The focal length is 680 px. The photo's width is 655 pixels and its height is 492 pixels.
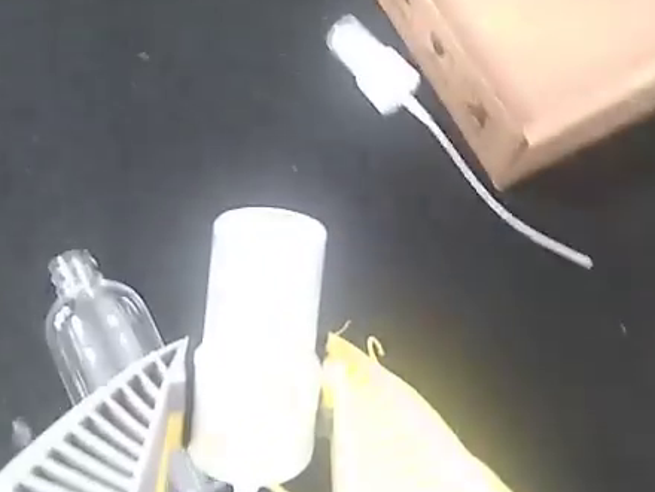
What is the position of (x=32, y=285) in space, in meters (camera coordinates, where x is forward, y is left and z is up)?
(0.304, 0.136, -0.018)

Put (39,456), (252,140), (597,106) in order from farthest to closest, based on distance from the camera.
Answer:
1. (252,140)
2. (597,106)
3. (39,456)

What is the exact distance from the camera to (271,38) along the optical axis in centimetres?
33.1

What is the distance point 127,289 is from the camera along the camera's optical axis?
11.84 inches

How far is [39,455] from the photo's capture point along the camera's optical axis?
9.0cm

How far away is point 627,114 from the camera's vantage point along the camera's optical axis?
293mm

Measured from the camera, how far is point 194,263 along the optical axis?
0.302 m

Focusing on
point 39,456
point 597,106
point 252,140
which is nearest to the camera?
point 39,456

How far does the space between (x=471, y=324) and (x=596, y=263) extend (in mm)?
58

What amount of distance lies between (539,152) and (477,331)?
0.077 metres

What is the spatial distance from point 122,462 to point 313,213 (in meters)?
0.219

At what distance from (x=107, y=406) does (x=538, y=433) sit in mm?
216

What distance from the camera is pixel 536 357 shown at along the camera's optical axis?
285 mm

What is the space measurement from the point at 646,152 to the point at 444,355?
4.89 inches

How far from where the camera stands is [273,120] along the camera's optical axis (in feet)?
1.047

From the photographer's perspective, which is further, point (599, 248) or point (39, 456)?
point (599, 248)

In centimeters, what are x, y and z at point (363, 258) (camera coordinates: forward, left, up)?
(29.9, -1.6, -0.6)

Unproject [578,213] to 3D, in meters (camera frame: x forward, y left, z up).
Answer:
(0.299, -0.107, 0.014)

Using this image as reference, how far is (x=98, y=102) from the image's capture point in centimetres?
32.8

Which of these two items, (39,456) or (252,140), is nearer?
(39,456)

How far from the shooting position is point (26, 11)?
346mm

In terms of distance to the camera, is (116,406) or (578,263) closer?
(116,406)

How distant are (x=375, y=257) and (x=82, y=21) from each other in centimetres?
19.4
